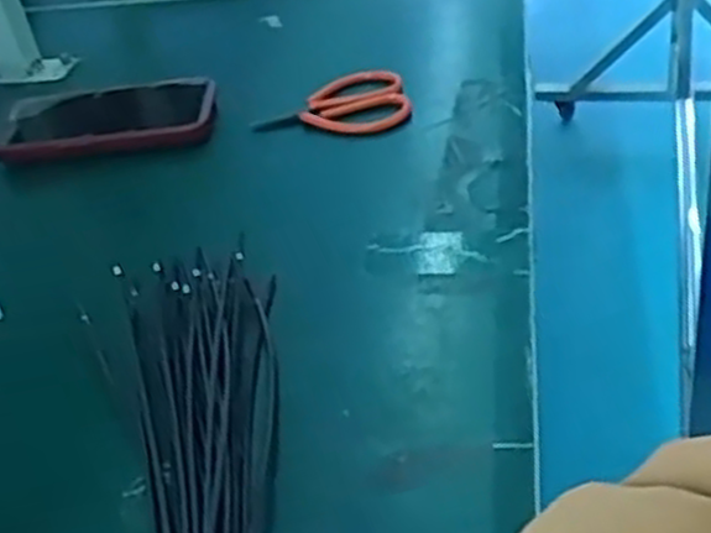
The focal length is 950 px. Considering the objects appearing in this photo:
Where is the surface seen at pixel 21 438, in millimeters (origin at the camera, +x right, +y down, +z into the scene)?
(-187, 96, 534)

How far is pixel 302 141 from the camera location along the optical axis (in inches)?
27.32

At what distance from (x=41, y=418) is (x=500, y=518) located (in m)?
0.27

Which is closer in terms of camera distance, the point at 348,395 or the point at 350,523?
the point at 350,523

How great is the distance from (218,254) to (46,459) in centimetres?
15.0

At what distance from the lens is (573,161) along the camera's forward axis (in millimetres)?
1982

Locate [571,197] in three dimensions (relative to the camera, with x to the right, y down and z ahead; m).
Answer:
(0.451, -0.144, 1.971)

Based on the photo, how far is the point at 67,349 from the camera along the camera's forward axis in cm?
55.1

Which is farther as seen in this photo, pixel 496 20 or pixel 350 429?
pixel 496 20

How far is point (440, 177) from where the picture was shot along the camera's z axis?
0.63 metres

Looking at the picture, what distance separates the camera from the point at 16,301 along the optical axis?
0.58 meters

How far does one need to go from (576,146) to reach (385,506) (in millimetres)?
1655

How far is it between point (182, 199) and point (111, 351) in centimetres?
13.4

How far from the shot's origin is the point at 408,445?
1.498ft

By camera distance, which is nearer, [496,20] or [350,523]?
[350,523]

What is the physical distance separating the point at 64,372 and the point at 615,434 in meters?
1.42

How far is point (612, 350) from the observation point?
1.86 m

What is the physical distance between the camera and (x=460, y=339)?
0.51 m

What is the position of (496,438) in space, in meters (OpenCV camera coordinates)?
(0.067, 0.081, 0.449)

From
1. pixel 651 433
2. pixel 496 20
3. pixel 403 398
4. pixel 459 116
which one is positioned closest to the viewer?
pixel 403 398

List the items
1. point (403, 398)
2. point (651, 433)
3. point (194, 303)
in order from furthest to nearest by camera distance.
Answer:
point (651, 433)
point (194, 303)
point (403, 398)

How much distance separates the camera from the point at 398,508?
44.1cm

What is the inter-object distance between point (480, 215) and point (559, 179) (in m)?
1.45
